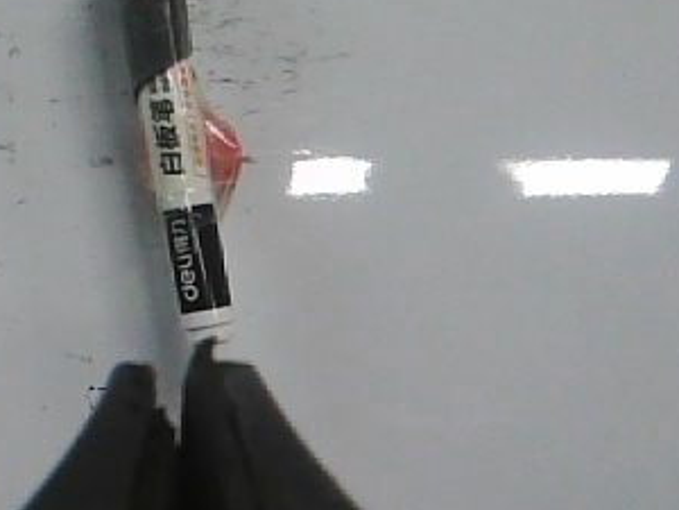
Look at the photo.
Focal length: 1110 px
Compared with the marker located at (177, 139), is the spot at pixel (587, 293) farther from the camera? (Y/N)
Y.
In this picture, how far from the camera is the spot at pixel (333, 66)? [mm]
320 mm.
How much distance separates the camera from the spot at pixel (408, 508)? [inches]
12.8 in.
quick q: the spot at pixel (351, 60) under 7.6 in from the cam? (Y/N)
N.
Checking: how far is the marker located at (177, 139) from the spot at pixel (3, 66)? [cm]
6.8 cm.
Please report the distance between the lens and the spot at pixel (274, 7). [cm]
31.8 cm.
